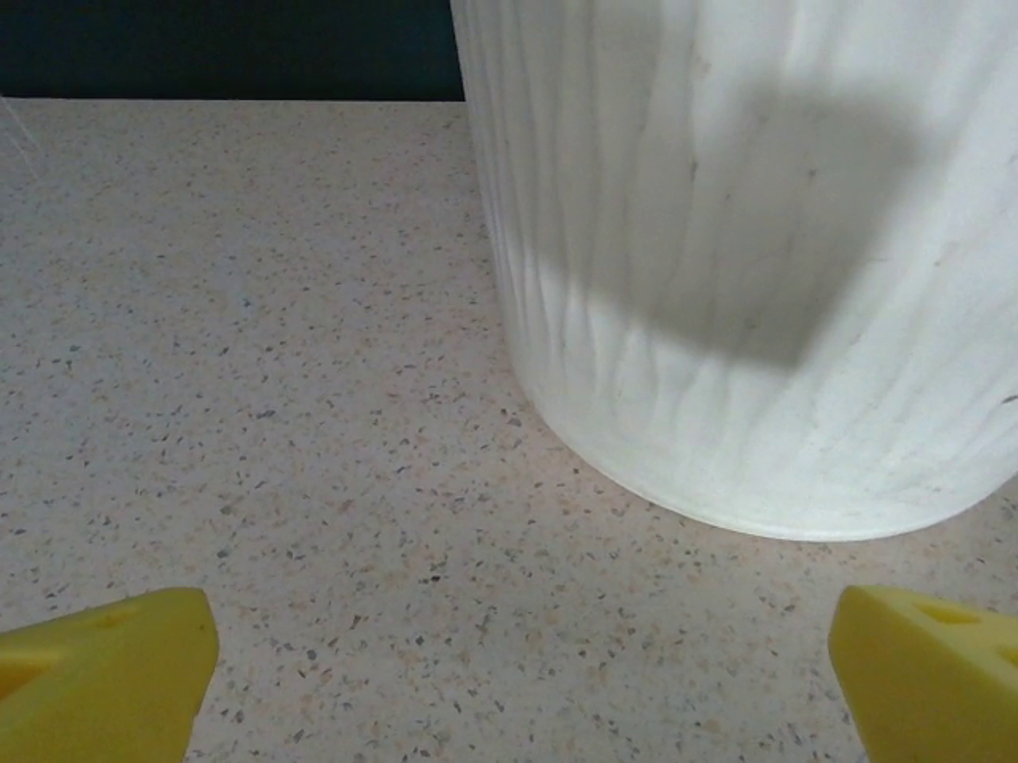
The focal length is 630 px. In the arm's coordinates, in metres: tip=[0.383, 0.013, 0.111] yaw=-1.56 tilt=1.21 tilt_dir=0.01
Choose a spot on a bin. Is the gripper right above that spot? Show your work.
Bin: at (748, 272)
Going straight down, the gripper lands: below the image
Error right in the image ≈ 0.048 m
Error up in the image ≈ 0.062 m
Image right, in the arm's axes = (cos(yaw), sin(yaw)) = (cos(-1.56), sin(-1.56)) = (0.011, -1.000)
Image up, in the arm's axes = (-sin(yaw), cos(yaw)) = (1.000, 0.011)
Move = error right · image right + error up · image up = 0.048 · (0.011, -1.000) + 0.062 · (1.000, 0.011) = (0.063, -0.047) m
New position = tip + move = (0.383, 0.013) + (0.063, -0.047) = (0.446, -0.034) m
Length of the move = √(0.063² + (-0.047)²) = 0.079 m
Lined up (within 0.02 m)? 0.079 ≥ 0.02, so no
